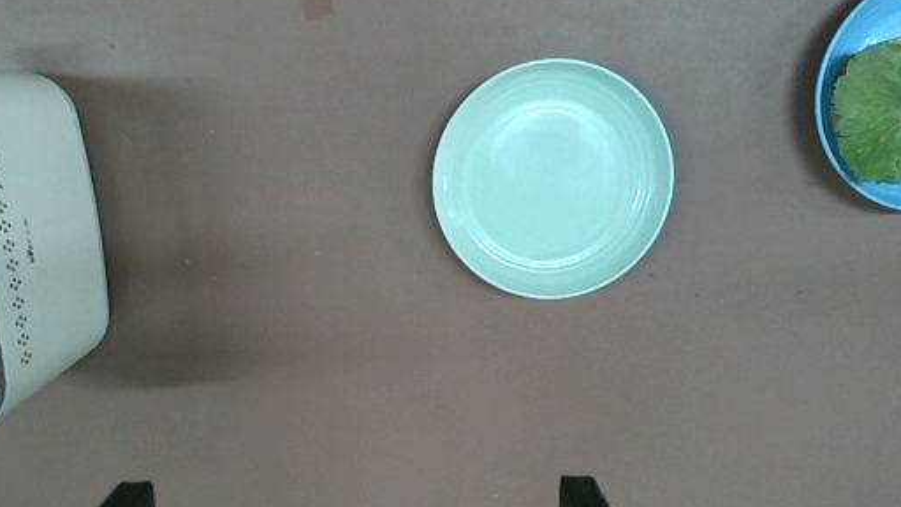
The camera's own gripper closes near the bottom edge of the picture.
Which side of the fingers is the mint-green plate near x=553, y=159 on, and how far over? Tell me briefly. Estimate: 0.134 metres right.
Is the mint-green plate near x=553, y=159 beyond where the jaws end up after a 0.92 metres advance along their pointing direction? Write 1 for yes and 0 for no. 0
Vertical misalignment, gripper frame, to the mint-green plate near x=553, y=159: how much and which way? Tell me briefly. Go 0.091 metres up.
